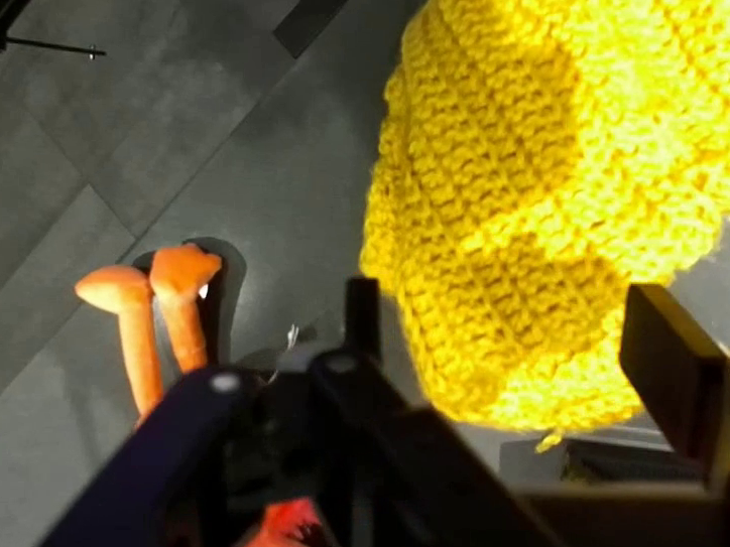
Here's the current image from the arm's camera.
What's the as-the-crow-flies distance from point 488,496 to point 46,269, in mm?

Somewhere around 1563 mm.

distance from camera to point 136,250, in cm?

Roughly 38.6 cm from the viewpoint.

